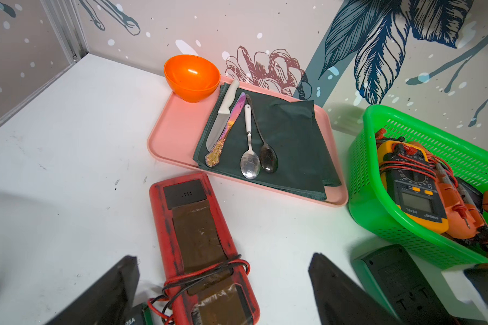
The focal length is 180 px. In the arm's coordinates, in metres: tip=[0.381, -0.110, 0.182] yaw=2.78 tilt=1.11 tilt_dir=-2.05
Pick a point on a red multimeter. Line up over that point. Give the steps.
Red multimeter: at (193, 239)
Spot straight below the gripper: (198, 281)
Gap right in the picture ≈ -0.009 m
Gap up in the picture ≈ 0.041 m
Picture right, in the arm's axes = (cos(yaw), sin(yaw)) = (cos(2.78), sin(2.78)) = (-0.935, 0.354)
Picture up, in the arm's axes = (-sin(yaw), cos(yaw)) = (-0.354, -0.935)
Move = gap right × picture right + gap up × picture up = -0.009 × (-0.935, 0.354) + 0.041 × (-0.354, -0.935) = (-0.006, -0.042) m
Target = tip + move = (0.381, -0.110) + (-0.006, -0.042) = (0.375, -0.152) m
Length of the move = √((-0.006)² + (-0.042)²) = 0.042 m
Lined up before moving (within 0.02 m)? 0.042 ≥ 0.02, so no
